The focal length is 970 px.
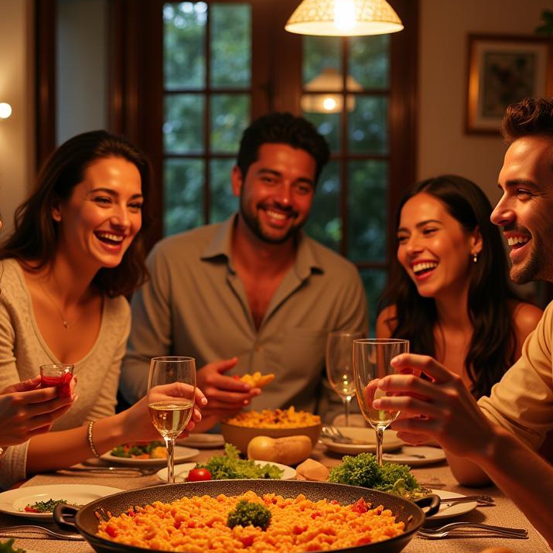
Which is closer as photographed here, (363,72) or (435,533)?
(435,533)

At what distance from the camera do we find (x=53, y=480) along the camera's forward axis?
202 cm

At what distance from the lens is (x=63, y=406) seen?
1583mm

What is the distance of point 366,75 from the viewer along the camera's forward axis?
18.0 feet

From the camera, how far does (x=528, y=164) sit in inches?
73.3

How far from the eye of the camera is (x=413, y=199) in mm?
3072

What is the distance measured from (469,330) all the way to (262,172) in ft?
3.26

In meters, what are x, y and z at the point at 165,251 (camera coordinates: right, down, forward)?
(-0.41, -0.09, 3.51)

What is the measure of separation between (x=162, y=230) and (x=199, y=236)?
1.91 meters

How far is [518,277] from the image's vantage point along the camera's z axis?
1900 mm

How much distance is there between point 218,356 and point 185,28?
106 inches

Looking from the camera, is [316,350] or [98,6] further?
[98,6]

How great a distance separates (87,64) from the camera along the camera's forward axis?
17.6 feet

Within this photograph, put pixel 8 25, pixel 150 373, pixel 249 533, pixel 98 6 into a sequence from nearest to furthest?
pixel 249 533, pixel 150 373, pixel 8 25, pixel 98 6

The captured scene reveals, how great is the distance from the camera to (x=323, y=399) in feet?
11.1

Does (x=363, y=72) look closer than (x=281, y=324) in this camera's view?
No

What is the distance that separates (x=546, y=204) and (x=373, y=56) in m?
3.82

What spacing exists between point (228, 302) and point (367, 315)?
1.68ft

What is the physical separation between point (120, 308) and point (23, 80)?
6.61ft

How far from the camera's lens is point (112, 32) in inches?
208

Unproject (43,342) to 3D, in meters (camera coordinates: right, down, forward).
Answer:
(-0.62, 0.18, 2.57)

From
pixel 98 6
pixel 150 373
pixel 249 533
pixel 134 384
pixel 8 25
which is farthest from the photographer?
pixel 98 6

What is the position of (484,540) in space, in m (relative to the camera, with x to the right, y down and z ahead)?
(0.34, 0.43, 1.56)
